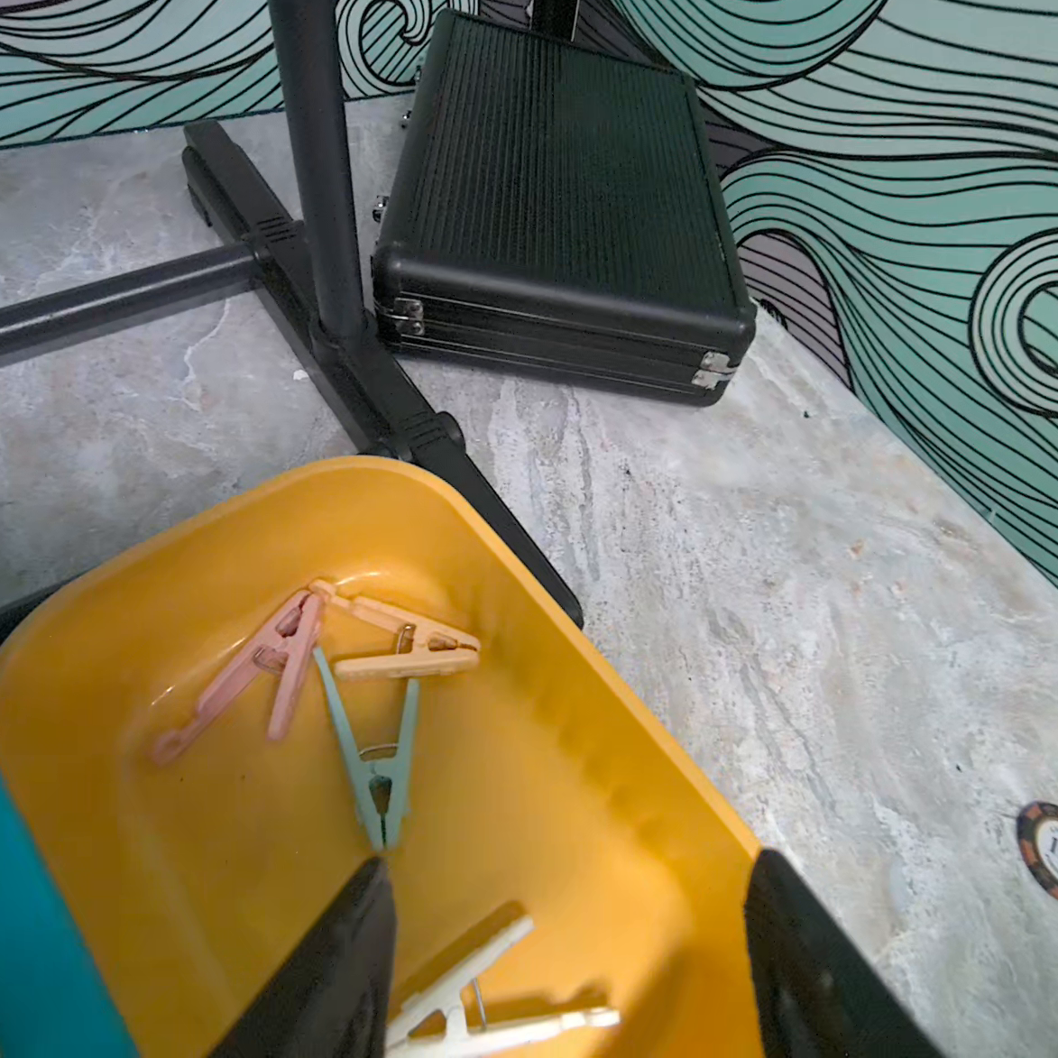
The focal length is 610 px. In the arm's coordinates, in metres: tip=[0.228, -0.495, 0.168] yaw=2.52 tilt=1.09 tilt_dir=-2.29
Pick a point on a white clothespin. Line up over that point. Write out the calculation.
White clothespin: at (441, 999)
Spot straight below the gripper: (494, 931)
Gap right in the image ≈ -0.017 m
Gap up in the image ≈ -0.018 m
Image right, in the arm's axes = (cos(yaw), sin(yaw)) = (cos(2.52), sin(2.52)) = (-0.813, 0.582)
Image up, in the arm's axes = (-sin(yaw), cos(yaw)) = (-0.582, -0.813)
Move = gap right × image right + gap up × image up = -0.017 × (-0.813, 0.582) + (-0.018) × (-0.582, -0.813) = (0.024, 0.005) m
Target = tip + move = (0.228, -0.495) + (0.024, 0.005) = (0.252, -0.490) m
Length of the move = √(0.024² + 0.005²) = 0.025 m
Lined up before moving (within 0.02 m)? 0.025 ≥ 0.02, so no
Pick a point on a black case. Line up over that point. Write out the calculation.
Black case: at (556, 259)
Spot straight below the gripper: (494, 931)
Gap right in the image ≈ 0.007 m
Gap up in the image ≈ 0.286 m
Image right, in the arm's axes = (cos(yaw), sin(yaw)) = (cos(2.52), sin(2.52)) = (-0.813, 0.582)
Image up, in the arm's axes = (-sin(yaw), cos(yaw)) = (-0.582, -0.813)
Move = gap right × image right + gap up × image up = 0.007 × (-0.813, 0.582) + 0.286 × (-0.582, -0.813) = (-0.172, -0.228) m
Target = tip + move = (0.228, -0.495) + (-0.172, -0.228) = (0.056, -0.723) m
Length of the move = √((-0.172)² + (-0.228)²) = 0.286 m
Lined up before moving (within 0.02 m)? 0.286 ≥ 0.02, so no
